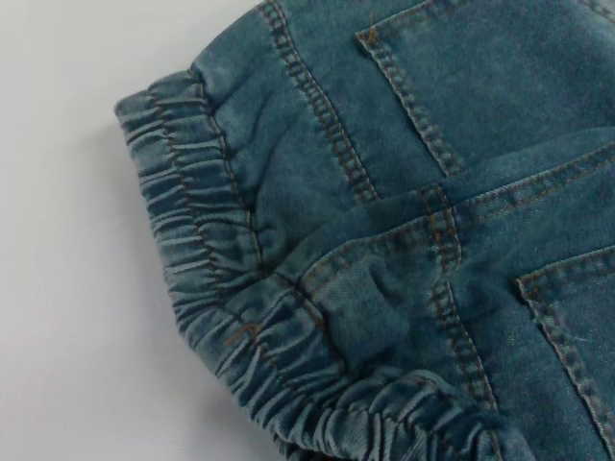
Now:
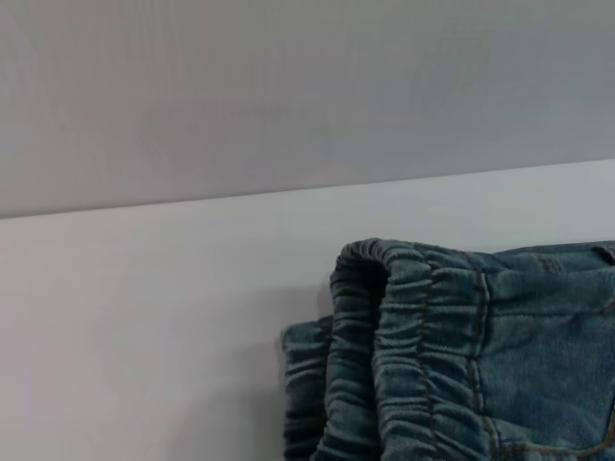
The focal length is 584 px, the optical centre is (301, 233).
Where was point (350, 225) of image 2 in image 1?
out of view
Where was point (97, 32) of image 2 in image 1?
out of view
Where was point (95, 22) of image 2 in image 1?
out of view
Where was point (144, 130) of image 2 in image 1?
out of view
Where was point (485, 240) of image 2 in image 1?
out of view
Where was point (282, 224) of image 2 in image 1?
out of view
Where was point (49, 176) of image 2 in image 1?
out of view
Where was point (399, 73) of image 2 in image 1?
out of view
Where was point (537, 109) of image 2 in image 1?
out of view
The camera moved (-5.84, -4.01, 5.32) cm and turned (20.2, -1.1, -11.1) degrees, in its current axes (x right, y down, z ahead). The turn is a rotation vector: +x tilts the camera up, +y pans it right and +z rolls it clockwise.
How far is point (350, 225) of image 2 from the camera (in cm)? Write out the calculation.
Match in image 1: out of view, so can't triangulate
Depth by eye ≈ 34.5 cm
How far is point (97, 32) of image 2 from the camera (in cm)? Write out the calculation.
Match in image 1: out of view, so can't triangulate
Depth by eye ≈ 27.1 cm
